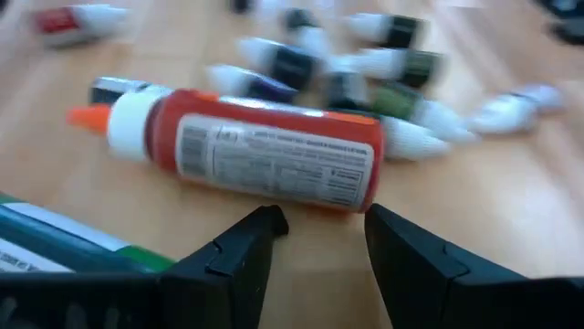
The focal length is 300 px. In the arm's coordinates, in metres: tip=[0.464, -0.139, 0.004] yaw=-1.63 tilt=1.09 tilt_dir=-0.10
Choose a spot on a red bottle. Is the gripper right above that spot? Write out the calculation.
Red bottle: pixel (265, 150)
Going straight down, the gripper lands at: (321, 219)
Offset right in the image ≈ -0.022 m
Offset up in the image ≈ 0.010 m
Image right, in the arm's axes = (cos(yaw), sin(yaw)) = (cos(-1.63), sin(-1.63)) = (-0.059, -0.998)
Image up, in the arm's axes = (-sin(yaw), cos(yaw)) = (0.998, -0.059)
Move = offset right × image right + offset up × image up = -0.022 × (-0.059, -0.998) + 0.010 × (0.998, -0.059) = (0.011, 0.021) m
New position = tip + move = (0.464, -0.139) + (0.011, 0.021) = (0.475, -0.118) m
Distance to move = √(0.011² + 0.021²) = 0.024 m
Lined up (within 0.02 m)? 0.024 ≥ 0.02, so no
